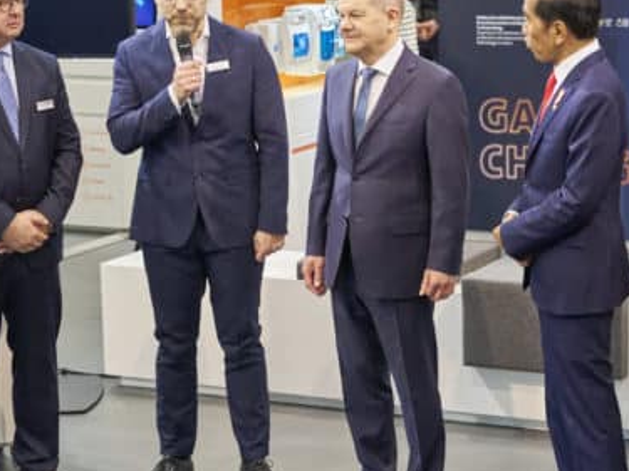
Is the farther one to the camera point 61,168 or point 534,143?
point 61,168

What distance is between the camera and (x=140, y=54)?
16.4 ft

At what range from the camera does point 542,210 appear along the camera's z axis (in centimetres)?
415

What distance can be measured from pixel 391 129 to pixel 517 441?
155 cm

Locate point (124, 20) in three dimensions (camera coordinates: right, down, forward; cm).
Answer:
(-68, -77, 594)

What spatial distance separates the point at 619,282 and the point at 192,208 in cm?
139

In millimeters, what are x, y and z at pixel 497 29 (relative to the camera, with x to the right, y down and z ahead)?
(736, -831, 6612)

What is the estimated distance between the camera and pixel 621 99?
4.19m

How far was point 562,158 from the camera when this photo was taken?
4.19 m

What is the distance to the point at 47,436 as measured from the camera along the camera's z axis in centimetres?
521

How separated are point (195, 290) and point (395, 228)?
0.80 m

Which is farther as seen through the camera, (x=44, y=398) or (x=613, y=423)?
(x=44, y=398)

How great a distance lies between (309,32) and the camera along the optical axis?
24.7ft

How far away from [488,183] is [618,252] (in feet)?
8.38

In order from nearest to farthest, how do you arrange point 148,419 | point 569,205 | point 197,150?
point 569,205 → point 197,150 → point 148,419

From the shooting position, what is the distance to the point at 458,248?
4.59 m

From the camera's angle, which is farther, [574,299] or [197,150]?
[197,150]

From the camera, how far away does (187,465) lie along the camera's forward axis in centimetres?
526

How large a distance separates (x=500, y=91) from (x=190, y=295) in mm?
2110

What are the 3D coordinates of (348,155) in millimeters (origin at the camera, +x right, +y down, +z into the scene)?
(95, -228, 4658)

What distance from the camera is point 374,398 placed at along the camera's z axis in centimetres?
488

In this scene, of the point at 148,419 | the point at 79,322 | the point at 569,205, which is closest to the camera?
the point at 569,205

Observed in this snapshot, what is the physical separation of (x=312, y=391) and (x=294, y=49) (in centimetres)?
194
